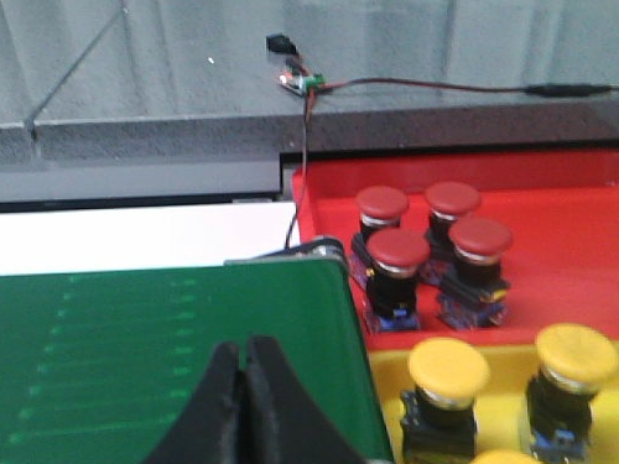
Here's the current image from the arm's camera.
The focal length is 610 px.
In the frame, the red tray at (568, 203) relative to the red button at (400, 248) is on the right.
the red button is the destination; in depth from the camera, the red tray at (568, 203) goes closer
